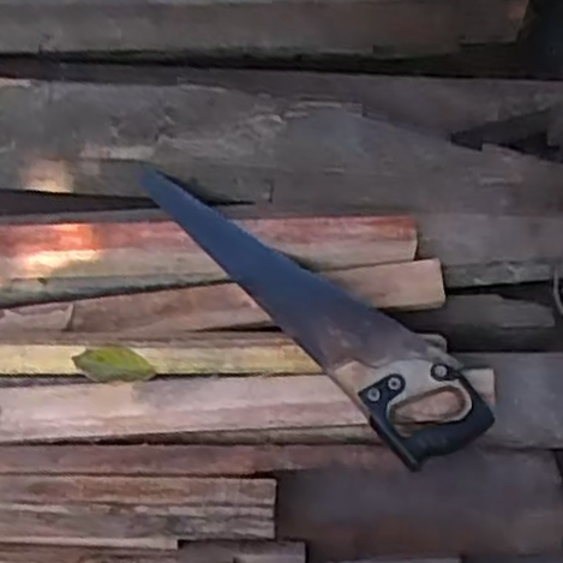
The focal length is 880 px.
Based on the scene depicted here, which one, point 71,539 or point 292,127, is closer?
point 71,539

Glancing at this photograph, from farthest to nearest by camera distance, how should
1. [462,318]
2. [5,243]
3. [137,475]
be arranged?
[462,318] → [5,243] → [137,475]

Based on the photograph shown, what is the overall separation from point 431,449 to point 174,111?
0.517 meters

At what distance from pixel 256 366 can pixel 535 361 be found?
362 mm

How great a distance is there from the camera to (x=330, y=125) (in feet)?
3.658

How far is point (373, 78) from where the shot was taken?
1296 mm

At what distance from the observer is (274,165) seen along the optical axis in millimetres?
1100

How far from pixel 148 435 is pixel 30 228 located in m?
0.287

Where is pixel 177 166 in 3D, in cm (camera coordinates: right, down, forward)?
(-12.7, -14.0, 111.3)

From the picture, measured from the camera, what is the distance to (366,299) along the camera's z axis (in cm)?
106.3

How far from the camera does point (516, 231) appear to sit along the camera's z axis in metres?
1.113

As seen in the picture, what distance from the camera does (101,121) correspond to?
111.4cm

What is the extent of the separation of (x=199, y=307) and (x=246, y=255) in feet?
0.297

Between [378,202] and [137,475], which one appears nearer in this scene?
[137,475]

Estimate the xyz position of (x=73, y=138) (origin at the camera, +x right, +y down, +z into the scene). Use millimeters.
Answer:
(-252, -172, 1117)

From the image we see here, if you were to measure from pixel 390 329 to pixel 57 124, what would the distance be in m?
0.483

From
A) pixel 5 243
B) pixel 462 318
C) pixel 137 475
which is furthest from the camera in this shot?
pixel 462 318

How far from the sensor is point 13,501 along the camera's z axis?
92.8cm

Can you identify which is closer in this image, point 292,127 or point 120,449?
point 120,449

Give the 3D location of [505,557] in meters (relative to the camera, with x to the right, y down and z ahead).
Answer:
(0.289, 0.355, 1.087)

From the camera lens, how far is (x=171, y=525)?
36.98 inches

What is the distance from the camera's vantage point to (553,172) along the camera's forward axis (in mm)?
1091

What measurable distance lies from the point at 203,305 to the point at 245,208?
0.149m
